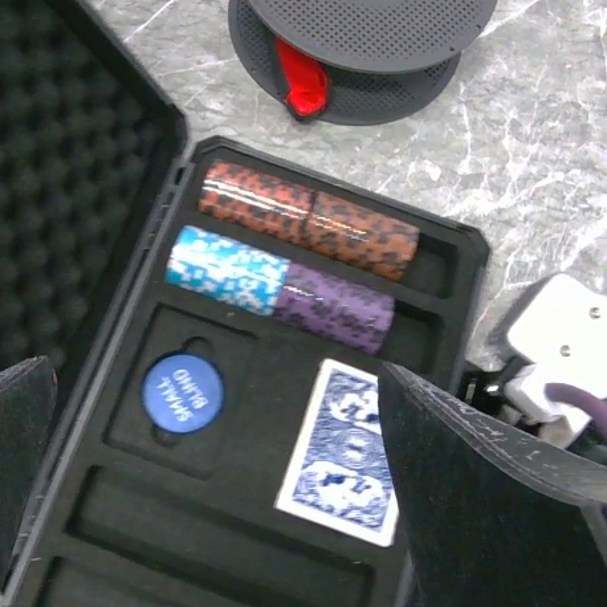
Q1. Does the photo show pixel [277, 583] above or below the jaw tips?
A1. below

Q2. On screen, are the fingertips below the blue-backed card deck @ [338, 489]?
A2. no

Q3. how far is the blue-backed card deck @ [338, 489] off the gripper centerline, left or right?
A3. right: 6.4 cm

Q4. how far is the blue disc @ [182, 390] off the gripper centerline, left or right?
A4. left: 2.7 cm

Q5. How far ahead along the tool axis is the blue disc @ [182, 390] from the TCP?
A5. approximately 9.3 cm

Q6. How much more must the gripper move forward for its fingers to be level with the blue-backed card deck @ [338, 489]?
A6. approximately 4.6 cm

